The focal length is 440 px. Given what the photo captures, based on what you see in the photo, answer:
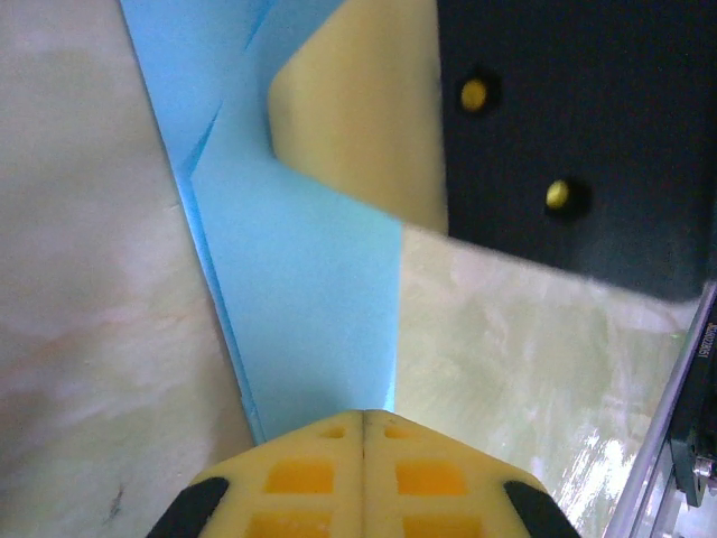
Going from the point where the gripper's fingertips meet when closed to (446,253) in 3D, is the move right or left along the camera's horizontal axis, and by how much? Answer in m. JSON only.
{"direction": "right", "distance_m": 0.023}

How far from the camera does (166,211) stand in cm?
7.1

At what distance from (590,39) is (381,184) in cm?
3.0

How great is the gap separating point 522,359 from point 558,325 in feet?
0.096

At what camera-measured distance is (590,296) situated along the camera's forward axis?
18.9cm

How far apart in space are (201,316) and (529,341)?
0.117 m

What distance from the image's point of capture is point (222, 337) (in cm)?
7.7

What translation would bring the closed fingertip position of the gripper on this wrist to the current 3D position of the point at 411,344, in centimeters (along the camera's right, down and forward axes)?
(1.2, -1.1, 1.6)

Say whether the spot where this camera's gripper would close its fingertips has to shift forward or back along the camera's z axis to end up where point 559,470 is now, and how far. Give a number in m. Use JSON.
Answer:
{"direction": "forward", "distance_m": 0.076}

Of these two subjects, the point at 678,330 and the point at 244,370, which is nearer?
the point at 244,370

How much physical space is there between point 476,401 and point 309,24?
0.109 metres

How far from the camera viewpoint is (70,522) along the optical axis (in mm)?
62

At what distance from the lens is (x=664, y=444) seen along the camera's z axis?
27.3cm

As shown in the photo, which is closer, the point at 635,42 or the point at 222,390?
the point at 635,42

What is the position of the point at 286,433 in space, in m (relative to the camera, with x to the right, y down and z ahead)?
(-0.014, 0.032, 0.086)

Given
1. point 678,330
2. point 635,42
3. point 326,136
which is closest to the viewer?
point 635,42

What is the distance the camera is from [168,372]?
71 mm

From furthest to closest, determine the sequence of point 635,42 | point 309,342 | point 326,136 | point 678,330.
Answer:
point 678,330
point 309,342
point 326,136
point 635,42

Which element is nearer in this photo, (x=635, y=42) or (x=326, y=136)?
(x=635, y=42)

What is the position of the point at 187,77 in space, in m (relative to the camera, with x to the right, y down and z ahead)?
(-0.028, -0.032, 0.072)

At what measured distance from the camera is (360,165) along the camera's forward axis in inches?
2.53

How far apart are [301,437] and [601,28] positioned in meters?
0.073

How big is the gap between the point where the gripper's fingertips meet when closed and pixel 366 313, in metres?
0.020

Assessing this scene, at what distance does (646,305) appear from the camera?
0.245 m

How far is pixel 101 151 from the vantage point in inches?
2.54

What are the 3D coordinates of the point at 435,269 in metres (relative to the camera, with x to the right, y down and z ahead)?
(0.020, 0.000, 0.117)
